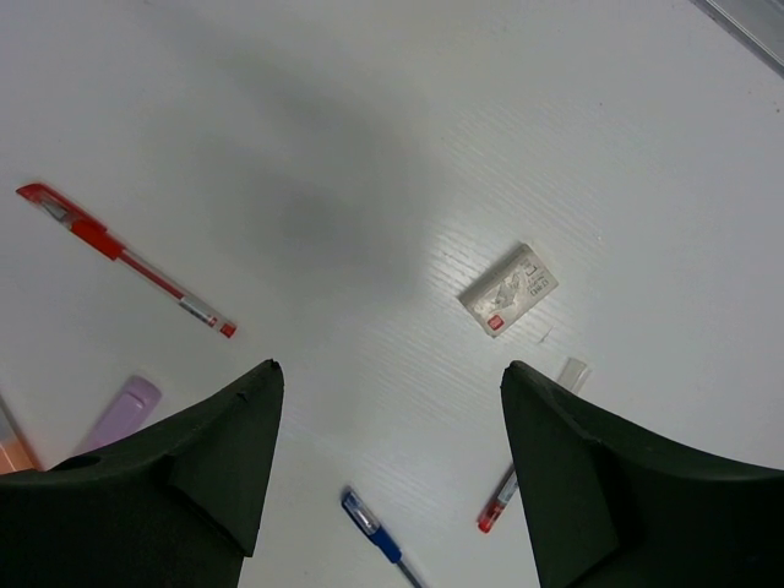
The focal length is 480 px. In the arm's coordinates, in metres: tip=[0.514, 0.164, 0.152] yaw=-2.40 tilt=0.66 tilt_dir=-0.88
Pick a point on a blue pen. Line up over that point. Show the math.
Blue pen: pixel (352, 505)
Spot straight below the gripper: (383, 282)
Offset right in the picture ≈ -0.023 m
Offset up in the picture ≈ -0.159 m
Picture right, in the arm's axes = (cos(yaw), sin(yaw)) = (cos(-2.40), sin(-2.40)) = (-0.737, -0.675)
Picture up, in the arm's axes = (-sin(yaw), cos(yaw)) = (0.675, -0.737)
Move = offset right × picture right + offset up × picture up = -0.023 × (-0.737, -0.675) + (-0.159) × (0.675, -0.737) = (-0.090, 0.133) m
Goal = tip + move = (0.514, 0.164) + (-0.090, 0.133) = (0.424, 0.297) m
Length of the move = √((-0.090)² + 0.133²) = 0.161 m
Already lined up (within 0.02 m)? 0.161 ≥ 0.02, so no
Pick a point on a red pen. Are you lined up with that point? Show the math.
Red pen: pixel (39, 195)
Spot straight below the gripper: (383, 282)
Offset right in the picture ≈ -0.204 m
Offset up in the picture ≈ 0.057 m
Picture right, in the arm's axes = (cos(yaw), sin(yaw)) = (cos(-2.40), sin(-2.40)) = (-0.737, -0.675)
Picture up, in the arm's axes = (-sin(yaw), cos(yaw)) = (0.675, -0.737)
Move = offset right × picture right + offset up × picture up = -0.204 × (-0.737, -0.675) + 0.057 × (0.675, -0.737) = (0.189, 0.096) m
Goal = tip + move = (0.514, 0.164) + (0.189, 0.096) = (0.703, 0.260) m
Length of the move = √(0.189² + 0.096²) = 0.212 m
Lined up (within 0.02 m)? 0.212 ≥ 0.02, so no
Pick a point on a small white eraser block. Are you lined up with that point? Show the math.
Small white eraser block: pixel (518, 281)
Spot straight below the gripper: (383, 282)
Offset right in the picture ≈ 0.084 m
Offset up in the picture ≈ 0.003 m
Picture right, in the arm's axes = (cos(yaw), sin(yaw)) = (cos(-2.40), sin(-2.40)) = (-0.737, -0.675)
Picture up, in the arm's axes = (-sin(yaw), cos(yaw)) = (0.675, -0.737)
Move = offset right × picture right + offset up × picture up = 0.084 × (-0.737, -0.675) + 0.003 × (0.675, -0.737) = (-0.060, -0.059) m
Goal = tip + move = (0.514, 0.164) + (-0.060, -0.059) = (0.454, 0.105) m
Length of the move = √((-0.060)² + (-0.059)²) = 0.084 m
Lined up (within 0.02 m)? 0.084 ≥ 0.02, so no
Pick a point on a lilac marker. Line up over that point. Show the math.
Lilac marker: pixel (137, 398)
Spot straight below the gripper: (383, 282)
Offset right in the picture ≈ -0.158 m
Offset up in the picture ≈ -0.071 m
Picture right, in the arm's axes = (cos(yaw), sin(yaw)) = (cos(-2.40), sin(-2.40)) = (-0.737, -0.675)
Picture up, in the arm's axes = (-sin(yaw), cos(yaw)) = (0.675, -0.737)
Move = offset right × picture right + offset up × picture up = -0.158 × (-0.737, -0.675) + (-0.071) × (0.675, -0.737) = (0.069, 0.159) m
Goal = tip + move = (0.514, 0.164) + (0.069, 0.159) = (0.583, 0.323) m
Length of the move = √(0.069² + 0.159²) = 0.173 m
Already lined up (within 0.02 m)? 0.173 ≥ 0.02, so no
